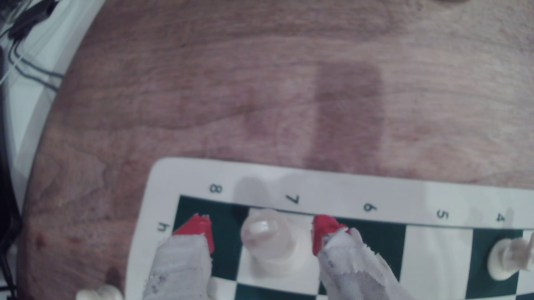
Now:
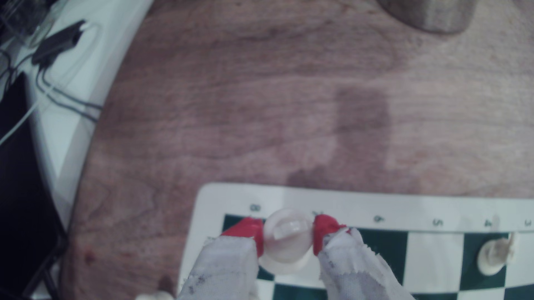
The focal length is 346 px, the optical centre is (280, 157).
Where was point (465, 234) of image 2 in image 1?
[475, 230]
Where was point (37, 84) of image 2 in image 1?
[10, 57]
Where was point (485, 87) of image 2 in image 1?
[493, 60]
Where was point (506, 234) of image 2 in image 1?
[521, 231]
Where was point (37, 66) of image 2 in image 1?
[12, 39]
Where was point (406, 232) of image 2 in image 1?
[404, 225]
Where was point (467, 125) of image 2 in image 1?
[476, 100]
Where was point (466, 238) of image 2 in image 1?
[475, 235]
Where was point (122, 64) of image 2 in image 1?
[89, 29]
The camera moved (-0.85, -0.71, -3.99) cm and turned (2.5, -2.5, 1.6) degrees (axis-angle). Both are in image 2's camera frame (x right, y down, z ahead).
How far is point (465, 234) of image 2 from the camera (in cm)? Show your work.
Same point in image 1: (475, 230)
Lens distortion: too large to triangulate
Estimated depth ~ 17.5 cm
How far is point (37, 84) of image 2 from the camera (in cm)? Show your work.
Same point in image 1: (10, 57)
Lens distortion: too large to triangulate
Estimated depth ~ 30.7 cm
